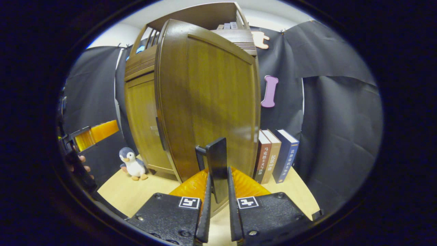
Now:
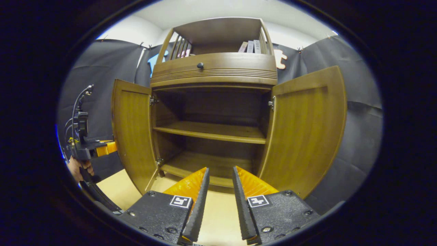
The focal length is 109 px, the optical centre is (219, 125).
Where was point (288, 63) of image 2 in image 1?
[271, 43]
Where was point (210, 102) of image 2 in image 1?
hidden
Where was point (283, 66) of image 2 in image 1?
[266, 46]
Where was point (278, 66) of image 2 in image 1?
[260, 46]
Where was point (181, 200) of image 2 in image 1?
on the gripper
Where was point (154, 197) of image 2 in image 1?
on the gripper
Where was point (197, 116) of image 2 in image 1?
hidden
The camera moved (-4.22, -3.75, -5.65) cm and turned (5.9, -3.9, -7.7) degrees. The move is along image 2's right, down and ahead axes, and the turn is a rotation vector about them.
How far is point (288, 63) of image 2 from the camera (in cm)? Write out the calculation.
Match in image 1: (271, 43)
Lens distortion: too large to triangulate
Depth ≈ 85.4 cm
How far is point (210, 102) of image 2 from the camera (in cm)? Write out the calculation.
Match in image 1: hidden, so can't triangulate
Depth ≈ 74.1 cm
